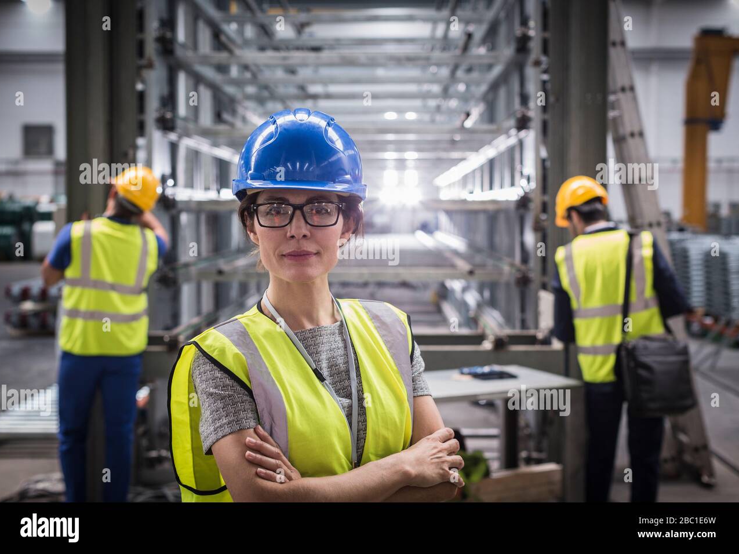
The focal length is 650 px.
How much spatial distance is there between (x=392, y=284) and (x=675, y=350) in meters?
10.8

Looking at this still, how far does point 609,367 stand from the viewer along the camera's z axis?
11.2ft

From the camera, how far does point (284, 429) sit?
1095 millimetres

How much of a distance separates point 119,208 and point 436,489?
9.85ft

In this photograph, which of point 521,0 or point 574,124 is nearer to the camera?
point 574,124

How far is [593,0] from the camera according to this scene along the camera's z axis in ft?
12.2

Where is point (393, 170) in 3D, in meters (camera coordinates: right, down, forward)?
(0.40, -1.81, 11.02)

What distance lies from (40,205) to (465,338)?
18.1m

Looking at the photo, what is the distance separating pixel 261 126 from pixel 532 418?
4018mm

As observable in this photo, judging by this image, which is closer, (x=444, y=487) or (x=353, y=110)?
(x=444, y=487)

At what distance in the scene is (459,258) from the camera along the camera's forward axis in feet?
20.1

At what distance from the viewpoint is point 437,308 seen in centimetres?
1117

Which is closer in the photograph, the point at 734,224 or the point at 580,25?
the point at 580,25

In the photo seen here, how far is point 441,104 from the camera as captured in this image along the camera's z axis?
363 inches

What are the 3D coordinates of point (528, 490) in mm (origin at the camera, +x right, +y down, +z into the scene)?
(928, 1243, 3789)

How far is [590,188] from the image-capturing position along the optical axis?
3462 millimetres

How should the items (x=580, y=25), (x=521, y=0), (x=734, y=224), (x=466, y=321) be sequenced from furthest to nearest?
(x=734, y=224) → (x=466, y=321) → (x=521, y=0) → (x=580, y=25)

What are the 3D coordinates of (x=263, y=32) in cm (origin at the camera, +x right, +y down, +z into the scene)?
(-124, -285, 759)

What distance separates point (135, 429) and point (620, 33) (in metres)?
3.96

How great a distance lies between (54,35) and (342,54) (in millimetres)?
18632

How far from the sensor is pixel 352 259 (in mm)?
5808

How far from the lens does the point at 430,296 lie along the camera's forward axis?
11.4 metres

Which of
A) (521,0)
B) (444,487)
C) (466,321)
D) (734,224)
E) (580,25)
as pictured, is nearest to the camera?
(444,487)
